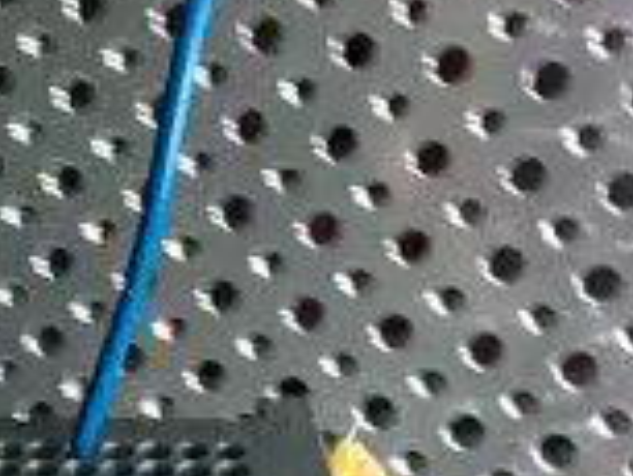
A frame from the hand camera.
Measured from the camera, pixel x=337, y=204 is 28.4 cm away.
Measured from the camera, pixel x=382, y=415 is 29.9 cm away.
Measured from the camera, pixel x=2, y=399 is 30.0 cm away.
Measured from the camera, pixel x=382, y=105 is 28.0 cm away.
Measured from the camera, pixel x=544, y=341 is 28.9 cm away.
